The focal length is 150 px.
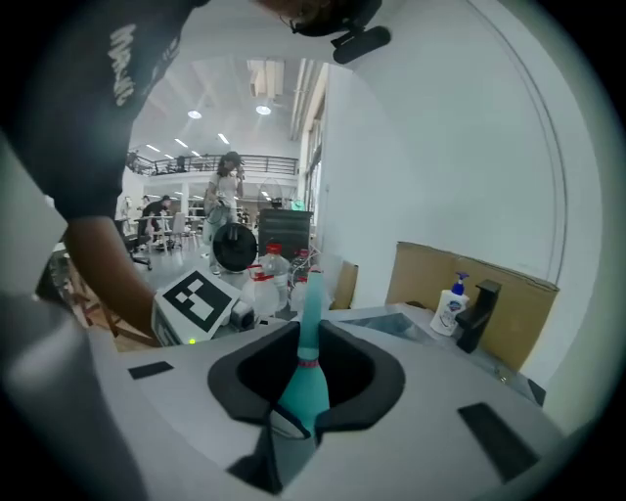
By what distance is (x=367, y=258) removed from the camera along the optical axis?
96.0cm

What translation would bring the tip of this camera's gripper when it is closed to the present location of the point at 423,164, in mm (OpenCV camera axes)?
(502, -408, 408)

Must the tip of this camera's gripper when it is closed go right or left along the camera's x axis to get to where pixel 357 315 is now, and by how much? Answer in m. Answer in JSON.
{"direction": "right", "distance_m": 0.143}

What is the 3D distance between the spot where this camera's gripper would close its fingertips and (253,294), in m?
0.876

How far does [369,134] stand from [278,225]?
108.5 cm

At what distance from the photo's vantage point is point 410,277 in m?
0.559

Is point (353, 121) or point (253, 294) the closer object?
point (253, 294)

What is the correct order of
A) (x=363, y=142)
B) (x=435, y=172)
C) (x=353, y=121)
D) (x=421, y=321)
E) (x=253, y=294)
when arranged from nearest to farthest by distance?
(x=421, y=321)
(x=435, y=172)
(x=253, y=294)
(x=363, y=142)
(x=353, y=121)

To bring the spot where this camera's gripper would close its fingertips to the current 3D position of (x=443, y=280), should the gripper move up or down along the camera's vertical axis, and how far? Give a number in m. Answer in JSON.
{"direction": "down", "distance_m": 0.066}

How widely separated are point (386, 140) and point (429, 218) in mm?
597

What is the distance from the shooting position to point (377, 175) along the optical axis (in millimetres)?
875

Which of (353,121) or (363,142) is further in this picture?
(353,121)

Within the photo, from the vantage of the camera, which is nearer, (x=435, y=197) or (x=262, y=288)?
(x=435, y=197)

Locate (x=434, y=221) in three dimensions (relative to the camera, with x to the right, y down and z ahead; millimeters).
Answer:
(482, -92, 475)

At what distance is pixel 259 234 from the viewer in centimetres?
134.1

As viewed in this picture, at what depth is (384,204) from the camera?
0.801 m

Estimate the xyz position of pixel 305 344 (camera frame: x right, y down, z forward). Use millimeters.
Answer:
(-3, 66, 88)

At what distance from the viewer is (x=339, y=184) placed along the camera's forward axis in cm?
158.4

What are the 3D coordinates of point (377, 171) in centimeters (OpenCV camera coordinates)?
(44.1, -48.9, 87.9)

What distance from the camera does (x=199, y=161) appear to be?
404.6 cm

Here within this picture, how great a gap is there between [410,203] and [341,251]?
34.16 inches

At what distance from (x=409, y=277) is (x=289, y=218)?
42.40 inches

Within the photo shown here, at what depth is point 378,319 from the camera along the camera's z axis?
15.69 inches

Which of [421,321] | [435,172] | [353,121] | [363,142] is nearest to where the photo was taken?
[421,321]

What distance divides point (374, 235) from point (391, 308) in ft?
1.848

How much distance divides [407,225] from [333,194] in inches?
51.04

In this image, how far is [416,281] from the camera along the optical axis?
0.525 metres
